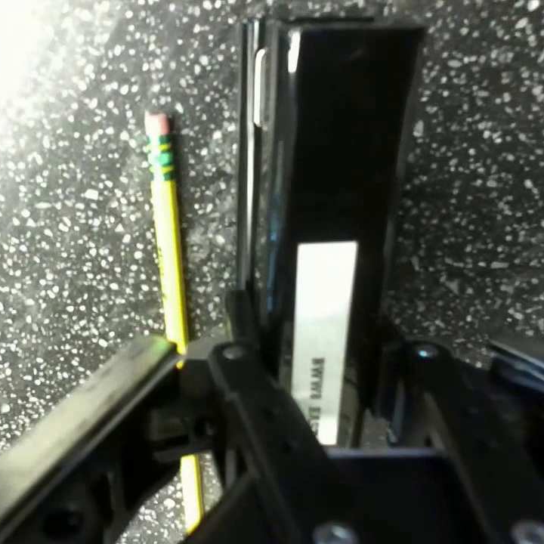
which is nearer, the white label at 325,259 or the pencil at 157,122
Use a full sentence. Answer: Looking at the white label at 325,259 and the pencil at 157,122, what sits nearer the lens is the white label.
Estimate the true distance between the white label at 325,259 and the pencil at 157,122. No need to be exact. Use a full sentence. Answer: The actual distance between the white label at 325,259 and the pencil at 157,122 is close to 7 cm.
